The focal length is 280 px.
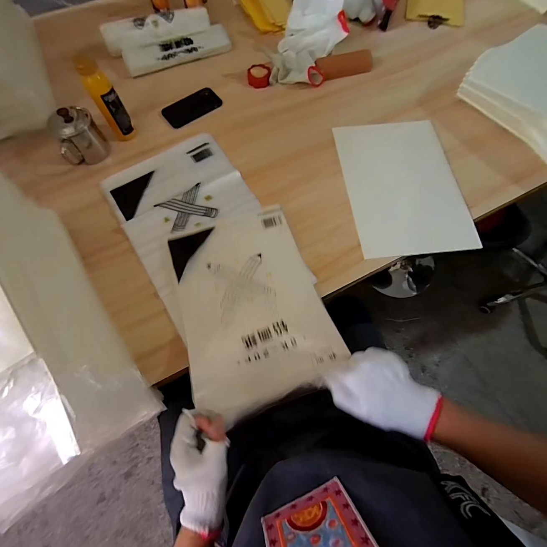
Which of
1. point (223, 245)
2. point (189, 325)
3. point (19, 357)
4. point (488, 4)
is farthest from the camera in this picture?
point (488, 4)

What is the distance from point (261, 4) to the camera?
849 mm

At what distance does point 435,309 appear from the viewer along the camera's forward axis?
131.8 cm

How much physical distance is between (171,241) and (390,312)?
1.078m

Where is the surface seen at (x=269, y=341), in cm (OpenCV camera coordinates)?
(-0.8, 11.7, 48.0)

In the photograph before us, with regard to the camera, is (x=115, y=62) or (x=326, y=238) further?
(x=115, y=62)

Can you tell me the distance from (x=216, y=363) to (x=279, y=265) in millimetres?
220

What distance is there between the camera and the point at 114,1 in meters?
0.849

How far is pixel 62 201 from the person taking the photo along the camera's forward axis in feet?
1.930

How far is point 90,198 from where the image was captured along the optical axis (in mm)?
613

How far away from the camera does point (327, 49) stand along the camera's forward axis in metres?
0.759

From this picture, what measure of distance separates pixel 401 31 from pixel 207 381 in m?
1.080

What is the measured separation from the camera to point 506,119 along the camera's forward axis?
0.668 meters

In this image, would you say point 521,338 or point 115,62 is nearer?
point 115,62

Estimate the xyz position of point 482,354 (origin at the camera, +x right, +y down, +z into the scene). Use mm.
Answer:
(930, 362, 1246)

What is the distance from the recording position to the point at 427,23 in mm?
823

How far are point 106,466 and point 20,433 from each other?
1.157m

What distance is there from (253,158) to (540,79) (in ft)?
2.093

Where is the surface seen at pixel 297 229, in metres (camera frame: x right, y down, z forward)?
(0.052, -0.097, 0.607)

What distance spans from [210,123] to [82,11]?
22.89 inches

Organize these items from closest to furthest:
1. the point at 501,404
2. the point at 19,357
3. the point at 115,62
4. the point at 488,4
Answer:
the point at 19,357 → the point at 115,62 → the point at 488,4 → the point at 501,404

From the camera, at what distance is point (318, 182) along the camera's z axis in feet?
2.091

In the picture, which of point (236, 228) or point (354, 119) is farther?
point (354, 119)
